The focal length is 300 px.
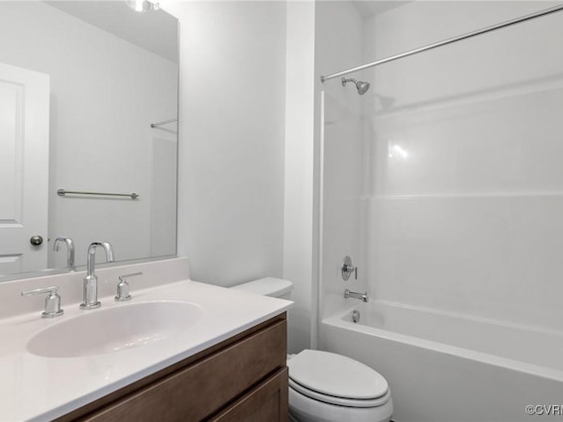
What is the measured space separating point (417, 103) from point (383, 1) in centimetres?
78

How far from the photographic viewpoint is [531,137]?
1.91 meters

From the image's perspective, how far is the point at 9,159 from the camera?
0.80 metres

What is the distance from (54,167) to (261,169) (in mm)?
986

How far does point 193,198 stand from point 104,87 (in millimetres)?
520

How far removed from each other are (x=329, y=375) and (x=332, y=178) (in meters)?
1.12

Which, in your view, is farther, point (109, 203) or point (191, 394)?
point (109, 203)

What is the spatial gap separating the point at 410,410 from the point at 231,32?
2.06m

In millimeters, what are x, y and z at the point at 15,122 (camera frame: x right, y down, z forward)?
(-741, -247, 812)

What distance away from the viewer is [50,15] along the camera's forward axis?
88 centimetres

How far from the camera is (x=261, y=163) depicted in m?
1.69

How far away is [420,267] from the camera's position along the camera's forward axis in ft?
7.17

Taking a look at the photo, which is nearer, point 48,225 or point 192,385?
point 192,385

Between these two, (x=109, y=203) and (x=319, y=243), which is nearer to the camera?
(x=109, y=203)

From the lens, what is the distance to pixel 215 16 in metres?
1.39

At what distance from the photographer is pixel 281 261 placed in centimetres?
185

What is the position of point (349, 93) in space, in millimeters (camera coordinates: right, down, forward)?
(482, -841, 2182)

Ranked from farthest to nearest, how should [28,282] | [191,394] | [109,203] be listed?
[109,203] → [28,282] → [191,394]

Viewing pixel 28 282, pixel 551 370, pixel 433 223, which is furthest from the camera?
pixel 433 223

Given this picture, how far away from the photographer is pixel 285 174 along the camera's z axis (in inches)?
74.1

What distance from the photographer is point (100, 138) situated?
3.31 ft

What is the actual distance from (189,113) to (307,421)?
1.32 m

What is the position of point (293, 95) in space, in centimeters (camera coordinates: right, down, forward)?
(7, -70, 185)
